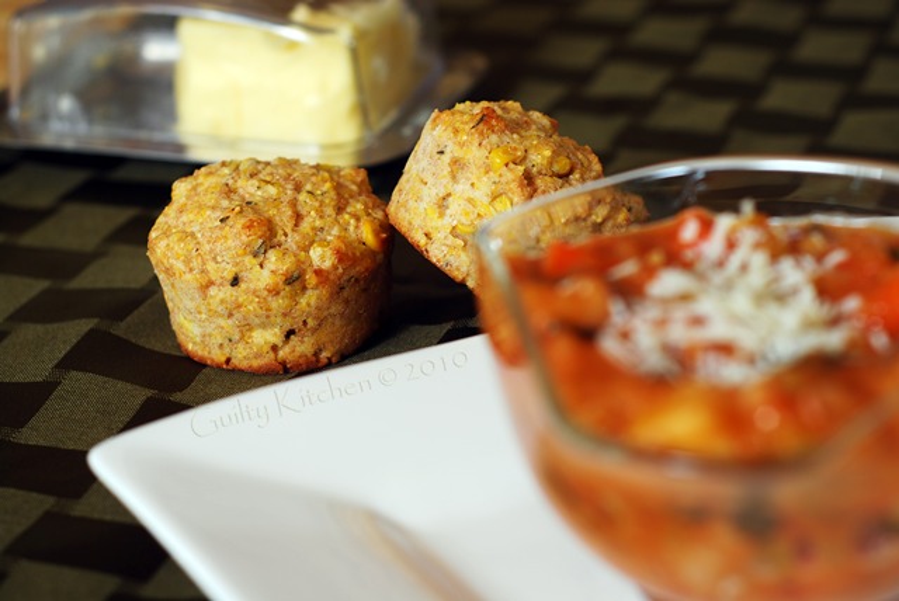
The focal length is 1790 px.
Can I get the width of the cornbread muffin seen at (x=486, y=177)? Measure in centimetres. A rough figure will do. Format: JSON -> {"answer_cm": 5}
Estimate depth: the cornbread muffin seen at (x=486, y=177). Measure in centimetres. A rough figure will do. Format: JSON -> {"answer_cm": 45}
